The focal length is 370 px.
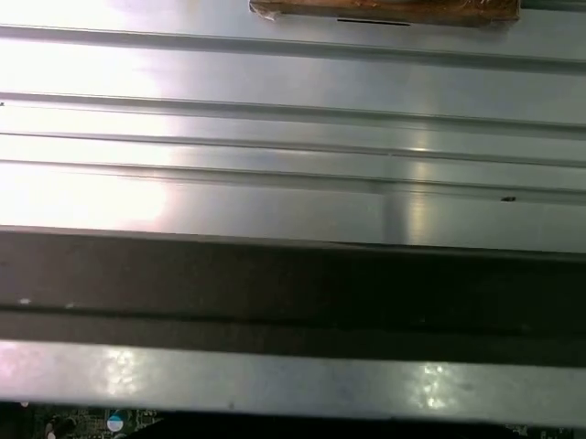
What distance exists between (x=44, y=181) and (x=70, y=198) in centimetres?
1.8

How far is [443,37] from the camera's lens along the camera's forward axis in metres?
0.22

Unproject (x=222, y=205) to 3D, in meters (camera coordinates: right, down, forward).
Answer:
(-0.042, -0.011, 0.219)

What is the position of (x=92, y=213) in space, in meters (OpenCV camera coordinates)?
(-0.120, -0.006, 0.218)

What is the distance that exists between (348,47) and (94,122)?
158 millimetres

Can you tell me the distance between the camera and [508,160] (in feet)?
0.72

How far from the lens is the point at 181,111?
8.54 inches

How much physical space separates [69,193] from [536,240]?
0.938ft

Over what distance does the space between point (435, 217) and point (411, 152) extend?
0.138 ft

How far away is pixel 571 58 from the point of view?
218mm

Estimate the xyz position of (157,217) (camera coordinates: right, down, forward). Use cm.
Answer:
(-8.0, -0.4, 21.9)

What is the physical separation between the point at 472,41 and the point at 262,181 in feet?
0.50

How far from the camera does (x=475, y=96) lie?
218 millimetres

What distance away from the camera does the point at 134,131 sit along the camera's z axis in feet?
0.70

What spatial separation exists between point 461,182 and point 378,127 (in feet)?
0.20

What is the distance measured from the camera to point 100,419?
0.18m

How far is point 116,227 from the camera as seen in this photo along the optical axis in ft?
0.72

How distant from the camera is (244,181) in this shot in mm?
218
